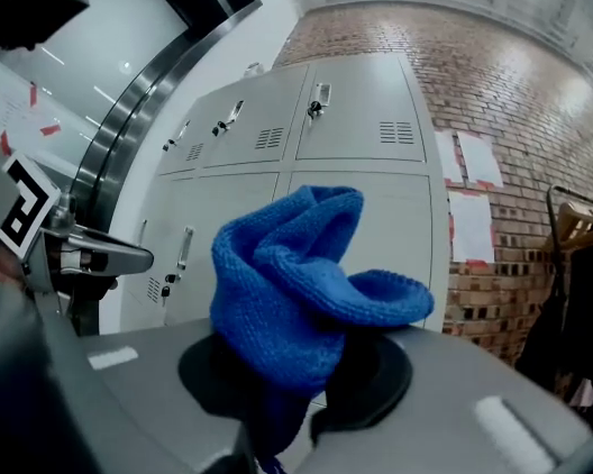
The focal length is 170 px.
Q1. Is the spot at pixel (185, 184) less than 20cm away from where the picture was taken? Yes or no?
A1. No.

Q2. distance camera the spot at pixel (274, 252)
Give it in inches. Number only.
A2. 2.7

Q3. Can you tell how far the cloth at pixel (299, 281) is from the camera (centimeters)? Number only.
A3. 6.6

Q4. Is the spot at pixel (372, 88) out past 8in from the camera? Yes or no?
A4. Yes.

